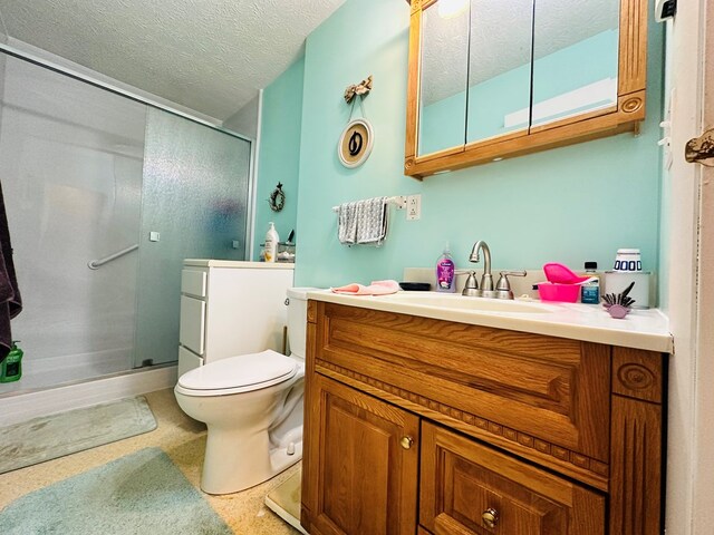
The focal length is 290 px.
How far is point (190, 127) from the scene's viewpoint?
7.14ft

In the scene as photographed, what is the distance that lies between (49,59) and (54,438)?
8.11 feet

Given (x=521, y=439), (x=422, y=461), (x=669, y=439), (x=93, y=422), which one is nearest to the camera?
(x=669, y=439)

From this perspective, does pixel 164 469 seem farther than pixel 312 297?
Yes

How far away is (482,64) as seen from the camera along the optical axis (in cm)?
112

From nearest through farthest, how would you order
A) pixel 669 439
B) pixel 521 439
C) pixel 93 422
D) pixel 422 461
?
pixel 669 439 < pixel 521 439 < pixel 422 461 < pixel 93 422

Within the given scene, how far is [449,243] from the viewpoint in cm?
119

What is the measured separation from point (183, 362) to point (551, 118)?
212 cm

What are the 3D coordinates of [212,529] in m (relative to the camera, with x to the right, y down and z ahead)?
(-0.47, 0.85, 0.94)

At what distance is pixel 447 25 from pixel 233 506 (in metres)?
2.03

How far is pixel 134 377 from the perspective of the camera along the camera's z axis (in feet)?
6.39

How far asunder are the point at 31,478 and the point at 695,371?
76.9 inches

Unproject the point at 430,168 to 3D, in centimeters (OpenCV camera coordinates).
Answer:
(30, -40, 119)

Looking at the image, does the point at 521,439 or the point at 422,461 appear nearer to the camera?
the point at 521,439

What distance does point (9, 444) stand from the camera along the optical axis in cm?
135

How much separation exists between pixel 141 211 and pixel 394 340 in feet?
7.13

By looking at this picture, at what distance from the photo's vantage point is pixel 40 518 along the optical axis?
3.16 feet

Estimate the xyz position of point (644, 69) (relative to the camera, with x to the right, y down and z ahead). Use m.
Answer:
(0.75, -0.52, 0.76)

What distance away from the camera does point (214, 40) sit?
186 cm

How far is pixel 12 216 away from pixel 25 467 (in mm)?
1597

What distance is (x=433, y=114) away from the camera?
4.04ft

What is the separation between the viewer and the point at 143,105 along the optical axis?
1.99m

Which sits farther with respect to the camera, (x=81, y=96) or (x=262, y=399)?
(x=81, y=96)
